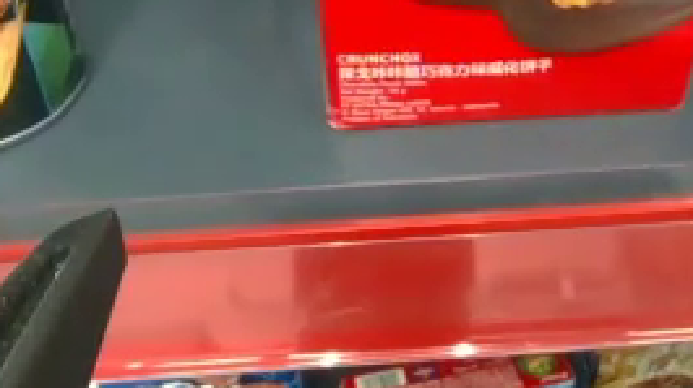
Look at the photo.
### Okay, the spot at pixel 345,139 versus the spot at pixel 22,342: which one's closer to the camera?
spot at pixel 22,342

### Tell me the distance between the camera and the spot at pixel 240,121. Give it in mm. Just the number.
242

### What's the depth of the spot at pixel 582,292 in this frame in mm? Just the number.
223

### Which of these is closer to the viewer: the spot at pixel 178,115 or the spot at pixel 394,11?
spot at pixel 394,11

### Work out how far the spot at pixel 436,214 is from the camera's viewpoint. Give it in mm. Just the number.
221

